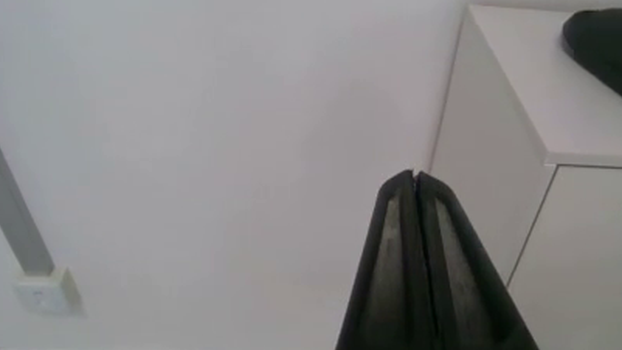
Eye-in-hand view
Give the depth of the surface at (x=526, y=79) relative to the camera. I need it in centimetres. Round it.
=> 35
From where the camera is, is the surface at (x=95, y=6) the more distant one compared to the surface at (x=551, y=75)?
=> yes
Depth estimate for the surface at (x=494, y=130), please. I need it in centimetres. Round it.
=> 38
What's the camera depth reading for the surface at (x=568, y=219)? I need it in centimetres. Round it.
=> 31
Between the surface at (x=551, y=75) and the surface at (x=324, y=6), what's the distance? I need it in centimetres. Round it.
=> 23
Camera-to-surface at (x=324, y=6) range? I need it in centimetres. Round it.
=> 50
